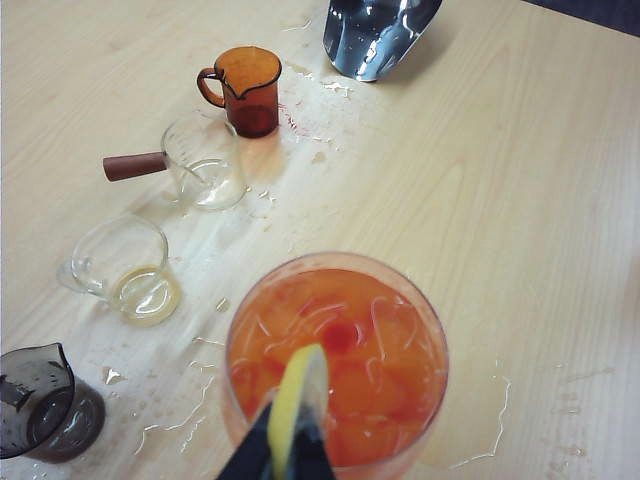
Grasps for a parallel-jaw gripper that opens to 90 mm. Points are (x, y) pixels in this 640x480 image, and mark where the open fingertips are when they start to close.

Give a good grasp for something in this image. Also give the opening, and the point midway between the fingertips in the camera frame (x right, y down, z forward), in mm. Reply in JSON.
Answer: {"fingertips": [[216, 111], [285, 78]], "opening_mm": 78, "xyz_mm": [-71, -137, 425]}

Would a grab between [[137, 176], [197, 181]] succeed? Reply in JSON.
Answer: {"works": false, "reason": "finger_hits_object"}

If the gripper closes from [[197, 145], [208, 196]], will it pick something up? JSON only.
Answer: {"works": false, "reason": "misses"}

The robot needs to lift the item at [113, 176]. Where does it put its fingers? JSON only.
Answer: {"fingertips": [[103, 211], [190, 152]]}

